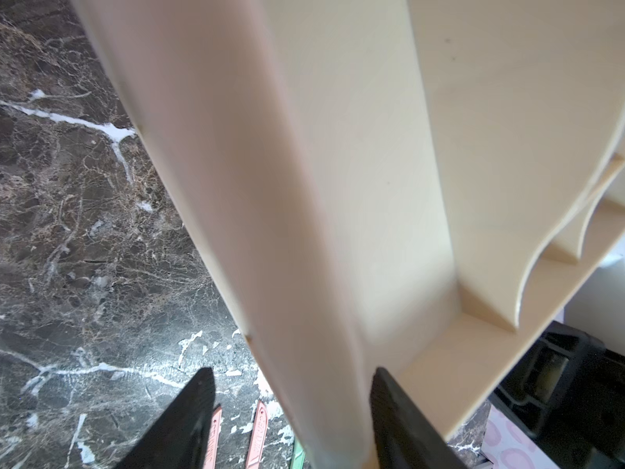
(1) camera to the spot at pixel <141, 265> distance pls
Solution: 25.8 centimeters
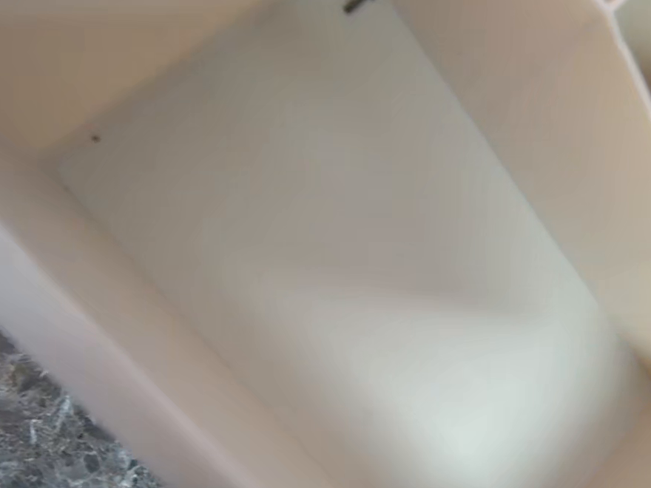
(2) camera to the spot at pixel <540, 72> distance pls
Solution: 9.8 centimeters
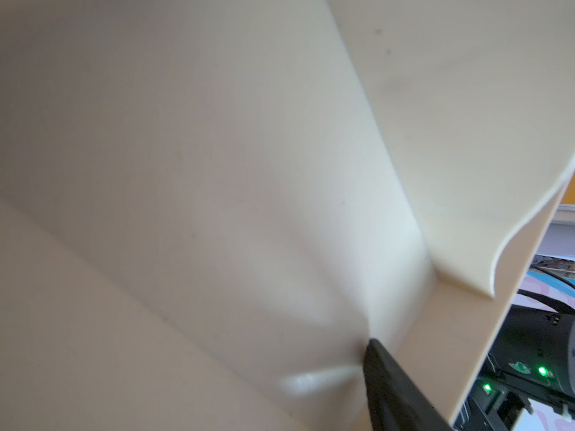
(3) camera to the spot at pixel <548, 381> distance pls
Solution: 17.7 centimeters
